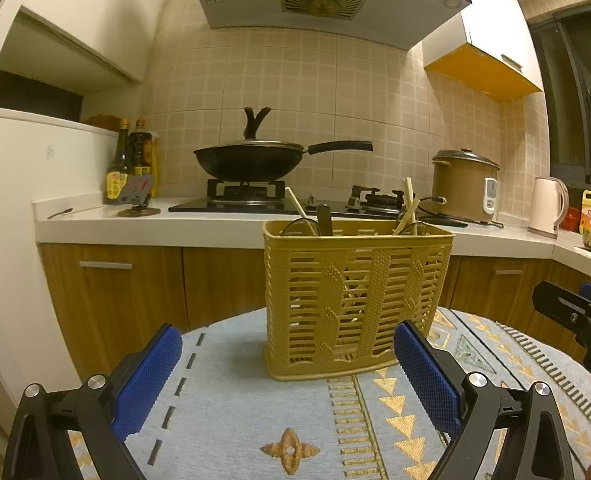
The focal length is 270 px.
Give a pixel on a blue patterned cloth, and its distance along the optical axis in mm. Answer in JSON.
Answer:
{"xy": [280, 432], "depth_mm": 170}

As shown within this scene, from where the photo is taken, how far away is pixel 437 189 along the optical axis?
0.861m

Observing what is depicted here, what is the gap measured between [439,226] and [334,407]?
0.520 meters

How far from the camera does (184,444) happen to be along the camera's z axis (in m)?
0.146

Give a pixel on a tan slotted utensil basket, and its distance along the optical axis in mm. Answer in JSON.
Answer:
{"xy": [354, 298], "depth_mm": 220}

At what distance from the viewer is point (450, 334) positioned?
0.302 metres

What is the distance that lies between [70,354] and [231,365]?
0.617m

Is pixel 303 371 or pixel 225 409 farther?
pixel 303 371

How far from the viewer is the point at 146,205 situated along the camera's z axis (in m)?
0.490

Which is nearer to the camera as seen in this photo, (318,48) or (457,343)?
(457,343)

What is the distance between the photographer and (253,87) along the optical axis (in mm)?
915

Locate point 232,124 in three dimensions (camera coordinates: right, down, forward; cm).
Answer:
(-24.0, -44.8, 94.3)

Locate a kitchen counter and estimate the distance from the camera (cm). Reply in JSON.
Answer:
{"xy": [159, 225], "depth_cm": 42.7}

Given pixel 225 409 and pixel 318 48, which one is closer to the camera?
pixel 225 409

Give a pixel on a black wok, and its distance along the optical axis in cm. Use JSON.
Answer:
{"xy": [254, 160], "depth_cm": 63.1}

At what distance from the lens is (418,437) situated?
15.6 cm

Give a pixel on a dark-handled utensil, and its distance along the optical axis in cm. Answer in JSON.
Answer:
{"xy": [324, 220], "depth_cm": 22.9}

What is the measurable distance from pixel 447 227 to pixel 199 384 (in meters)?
0.597

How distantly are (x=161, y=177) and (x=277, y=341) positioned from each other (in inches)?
37.68

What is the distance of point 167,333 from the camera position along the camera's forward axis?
0.095 meters

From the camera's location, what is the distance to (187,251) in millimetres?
452

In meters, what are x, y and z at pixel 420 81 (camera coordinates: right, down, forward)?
(0.576, -0.730, 0.967)
